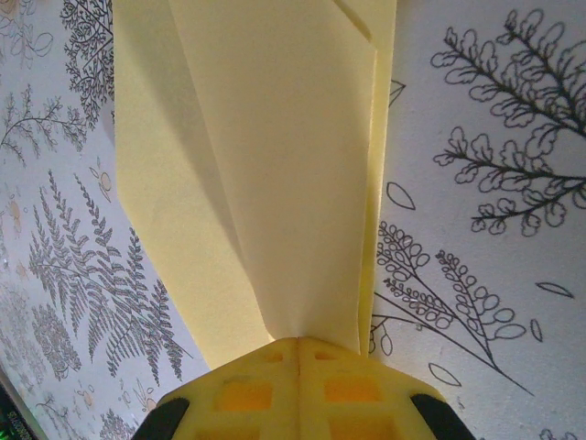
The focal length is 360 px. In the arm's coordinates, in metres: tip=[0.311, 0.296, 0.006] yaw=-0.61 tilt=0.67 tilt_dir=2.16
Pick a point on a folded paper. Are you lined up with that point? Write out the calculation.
Folded paper: at (275, 165)
Spot straight below the gripper: (302, 354)
Offset right in the picture ≈ -0.002 m
Offset up in the picture ≈ 0.050 m
Picture right, in the arm's axes = (cos(yaw), sin(yaw)) = (cos(-0.61), sin(-0.61)) = (0.820, -0.573)
Picture up, in the arm's axes = (-sin(yaw), cos(yaw)) = (0.573, 0.820)
Move = offset right * picture right + offset up * picture up = -0.002 * (0.820, -0.573) + 0.050 * (0.573, 0.820) = (0.027, 0.042) m
Target = tip + move = (0.311, 0.296) + (0.027, 0.042) = (0.338, 0.338) m
Distance to move = sqrt(0.027^2 + 0.042^2) = 0.050 m
Lined up (within 0.02 m)? 0.050 >= 0.02, so no
